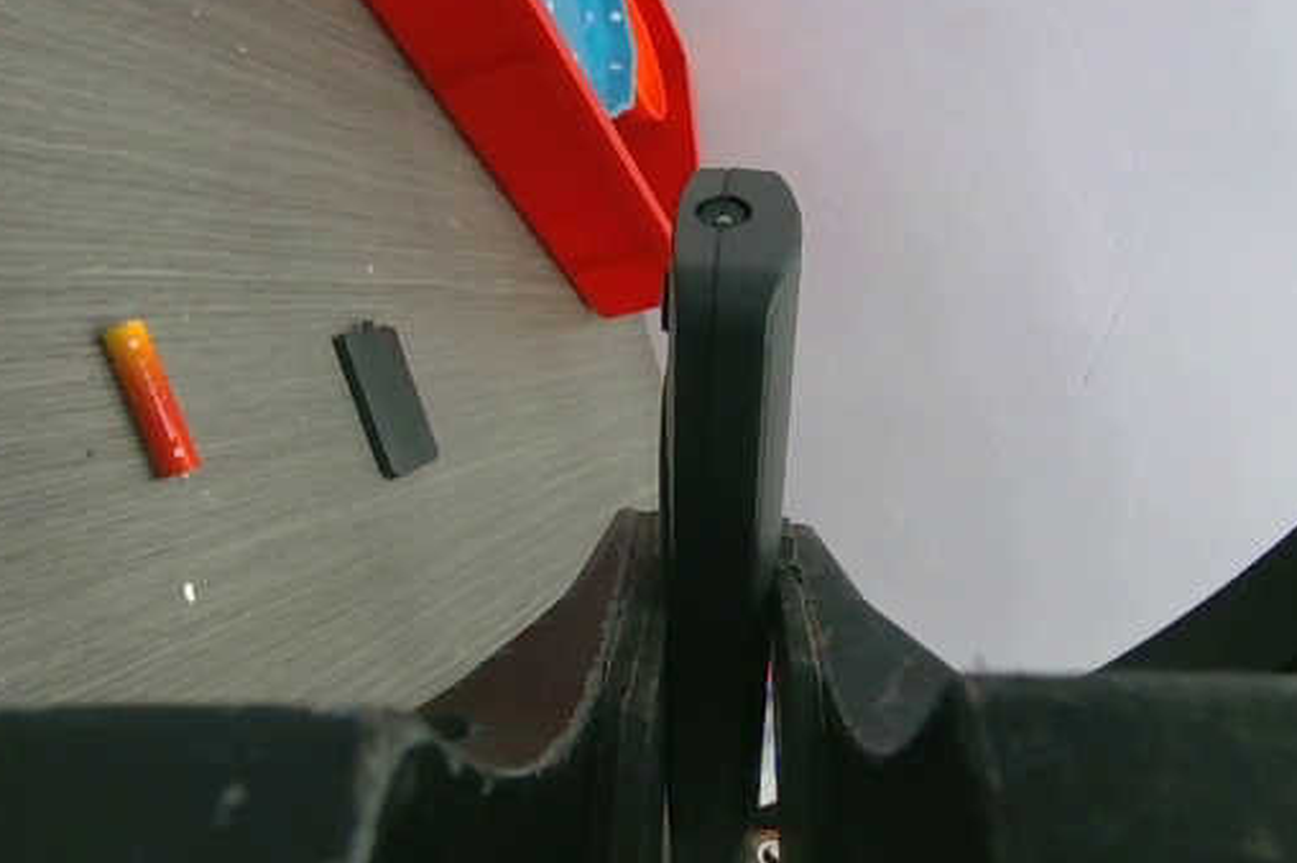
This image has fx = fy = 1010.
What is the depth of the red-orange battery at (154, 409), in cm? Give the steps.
Real size ≈ 4.3 cm
Edge pixels: (121, 324), (181, 476)
Apparent size = √((181 − 121)² + (476 − 324)²) = 163 px
Depth = focal length × real size ÷ apparent size = 1010 × 4.3 ÷ 163 = 26.6 cm
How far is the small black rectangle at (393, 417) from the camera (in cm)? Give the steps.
Real size ≈ 5.9 cm
Edge pixels: (360, 324), (412, 470)
Apparent size = √((412 − 360)² + (470 − 324)²) = 155 px
Depth = focal length × real size ÷ apparent size = 1010 × 5.9 ÷ 155 = 38.4 cm
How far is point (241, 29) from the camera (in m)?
0.361
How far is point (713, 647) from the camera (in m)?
0.109
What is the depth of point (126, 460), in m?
0.259
